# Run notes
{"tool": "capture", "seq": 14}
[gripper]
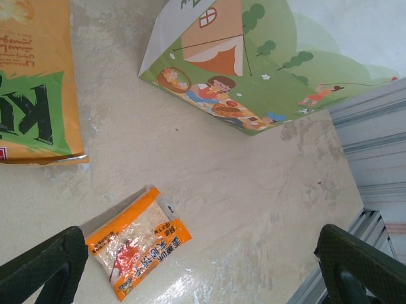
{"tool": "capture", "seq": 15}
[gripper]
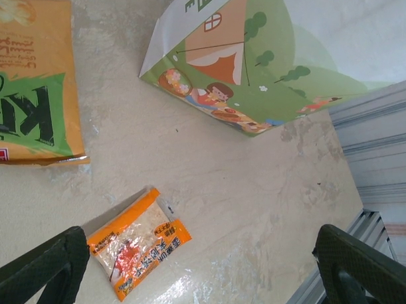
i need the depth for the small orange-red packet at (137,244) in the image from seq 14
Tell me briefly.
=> I'd say 272 mm.
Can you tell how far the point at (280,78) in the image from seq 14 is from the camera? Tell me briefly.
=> Estimated at 264 mm.
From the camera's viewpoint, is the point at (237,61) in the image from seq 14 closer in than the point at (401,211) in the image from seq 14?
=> yes
